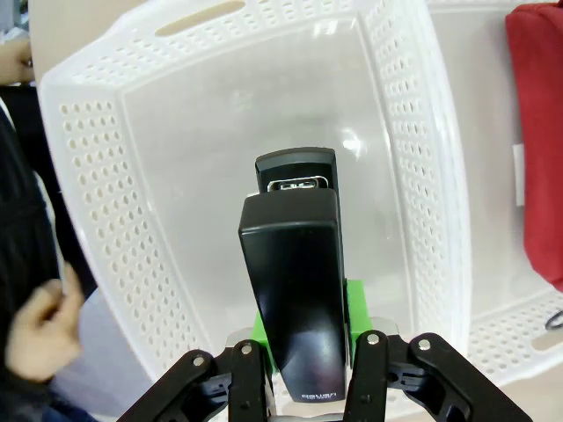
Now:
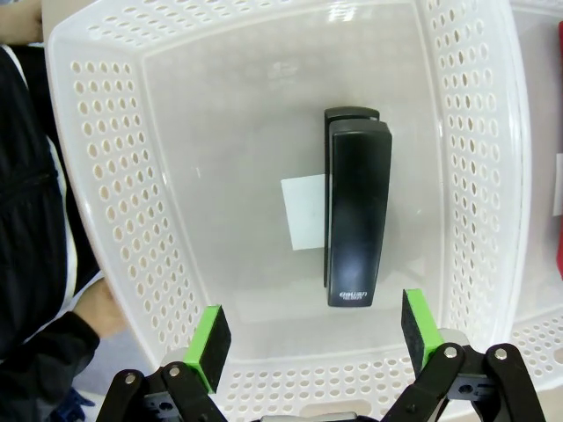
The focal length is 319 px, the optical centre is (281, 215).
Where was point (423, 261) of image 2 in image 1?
[387, 259]
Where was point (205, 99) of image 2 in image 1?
[177, 128]
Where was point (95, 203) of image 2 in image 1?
[87, 226]
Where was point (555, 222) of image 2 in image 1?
[519, 212]
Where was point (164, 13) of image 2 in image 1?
[134, 57]
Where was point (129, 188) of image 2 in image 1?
[116, 210]
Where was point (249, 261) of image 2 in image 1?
[227, 269]
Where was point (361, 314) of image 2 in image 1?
hidden
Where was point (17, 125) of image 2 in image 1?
[17, 157]
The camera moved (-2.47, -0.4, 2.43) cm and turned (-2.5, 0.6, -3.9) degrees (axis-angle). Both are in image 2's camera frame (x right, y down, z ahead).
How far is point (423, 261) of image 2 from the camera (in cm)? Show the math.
Same point in image 1: (387, 259)
Lens distortion: too large to triangulate
Depth by eye ≈ 21.2 cm
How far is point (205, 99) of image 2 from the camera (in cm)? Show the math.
Same point in image 1: (177, 128)
Lens distortion: too large to triangulate
Depth by eye ≈ 18.9 cm
